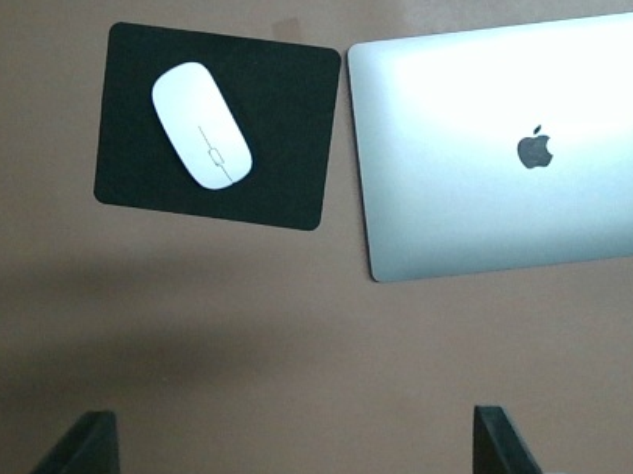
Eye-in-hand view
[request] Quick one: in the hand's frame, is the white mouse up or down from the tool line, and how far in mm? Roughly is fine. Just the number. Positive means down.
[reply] -97
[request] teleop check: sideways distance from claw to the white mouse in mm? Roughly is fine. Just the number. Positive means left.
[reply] +110
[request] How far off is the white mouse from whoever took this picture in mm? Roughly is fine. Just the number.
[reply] 512
